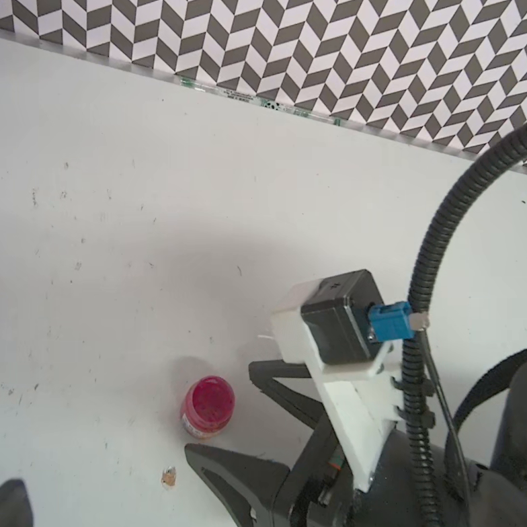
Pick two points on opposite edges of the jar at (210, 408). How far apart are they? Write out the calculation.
Actual size ~ 3.5 cm
Edges: (185, 396), (231, 418)
Apparent size = sqrt((231 - 185)**2 + (418 - 396)**2) = 51 px
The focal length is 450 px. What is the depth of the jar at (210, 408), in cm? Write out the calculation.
Distance = focal length * actual size / apparent size = 450 * 3.5 / 51 = 30.9 cm
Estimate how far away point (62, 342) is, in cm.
32.9
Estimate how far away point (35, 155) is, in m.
0.418
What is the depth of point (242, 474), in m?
0.235
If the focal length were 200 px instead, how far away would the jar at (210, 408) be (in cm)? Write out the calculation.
Distance = focal length * actual size / apparent size = 200 * 3.5 / 51 = 13.7 cm
